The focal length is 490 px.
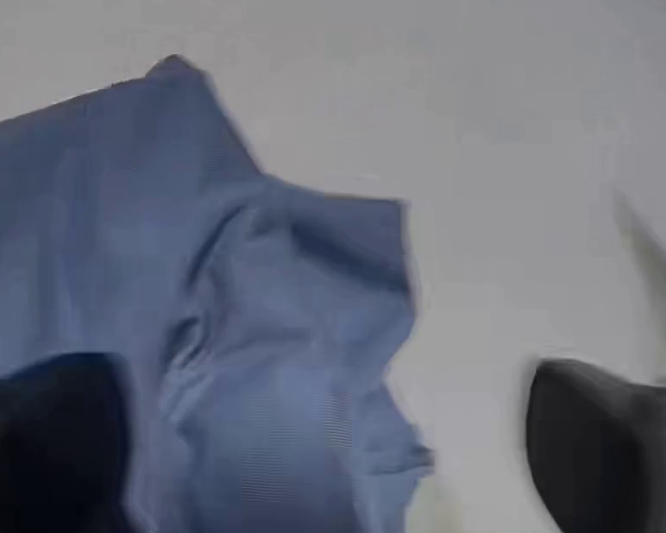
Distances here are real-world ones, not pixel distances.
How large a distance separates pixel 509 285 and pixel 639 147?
175 mm

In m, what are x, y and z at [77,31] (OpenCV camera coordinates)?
(-0.135, -0.115, 0.211)

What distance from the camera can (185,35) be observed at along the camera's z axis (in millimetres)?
227

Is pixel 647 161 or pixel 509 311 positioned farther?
pixel 647 161

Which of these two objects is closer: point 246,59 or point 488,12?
point 246,59

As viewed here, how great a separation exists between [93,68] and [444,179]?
0.182 metres

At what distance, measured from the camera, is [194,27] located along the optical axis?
9.08 inches

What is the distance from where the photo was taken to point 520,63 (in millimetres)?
292

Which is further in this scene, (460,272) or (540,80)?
(540,80)

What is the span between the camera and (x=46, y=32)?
20.5cm

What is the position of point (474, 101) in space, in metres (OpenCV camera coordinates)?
(0.083, -0.093, 0.264)

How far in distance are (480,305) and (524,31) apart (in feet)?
0.723

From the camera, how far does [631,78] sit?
1.084 feet

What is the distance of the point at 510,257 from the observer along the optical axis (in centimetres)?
22.9

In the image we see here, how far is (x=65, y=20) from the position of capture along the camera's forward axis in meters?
0.211

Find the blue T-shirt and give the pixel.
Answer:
(122, 290)

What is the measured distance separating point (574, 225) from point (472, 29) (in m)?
0.148

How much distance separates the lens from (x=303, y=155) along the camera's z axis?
21.9 cm
